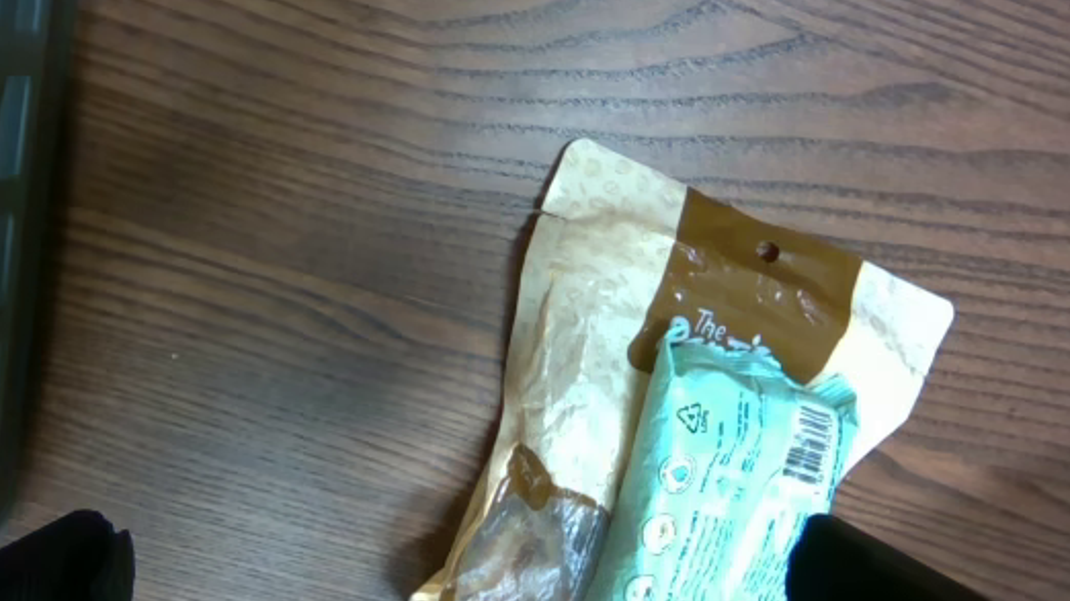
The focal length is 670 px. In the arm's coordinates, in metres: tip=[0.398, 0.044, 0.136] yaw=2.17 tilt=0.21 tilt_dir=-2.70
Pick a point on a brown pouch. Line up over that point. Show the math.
Brown pouch: at (654, 263)
Where the gripper would land: (423, 310)
Error right in the image ≈ 0.073 m
Error up in the image ≈ 0.020 m
Image right, in the arm's axes = (cos(yaw), sin(yaw)) = (cos(2.17), sin(2.17)) = (-0.564, 0.826)
Image up, in the arm's axes = (-sin(yaw), cos(yaw)) = (-0.826, -0.564)
Move = error right × image right + error up × image up = 0.073 × (-0.564, 0.826) + 0.020 × (-0.826, -0.564) = (-0.058, 0.049) m
New position = tip + move = (0.398, 0.044) + (-0.058, 0.049) = (0.340, 0.093) m
Distance to move = √((-0.058)² + 0.049²) = 0.076 m
Lined up to begin with (within 0.02 m)? 0.076 ≥ 0.02, so no
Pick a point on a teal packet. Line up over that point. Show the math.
Teal packet: at (747, 435)
Where the gripper would land: (423, 310)
Error right in the image ≈ 0.100 m
Error up in the image ≈ -0.029 m
Image right, in the arm's axes = (cos(yaw), sin(yaw)) = (cos(2.17), sin(2.17)) = (-0.564, 0.826)
Image up, in the arm's axes = (-sin(yaw), cos(yaw)) = (-0.826, -0.564)
Move = error right × image right + error up × image up = 0.100 × (-0.564, 0.826) + (-0.029) × (-0.826, -0.564) = (-0.032, 0.099) m
New position = tip + move = (0.398, 0.044) + (-0.032, 0.099) = (0.366, 0.143) m
Distance to move = √((-0.032)² + 0.099²) = 0.104 m
Lined up to begin with (within 0.02 m)? 0.104 ≥ 0.02, so no
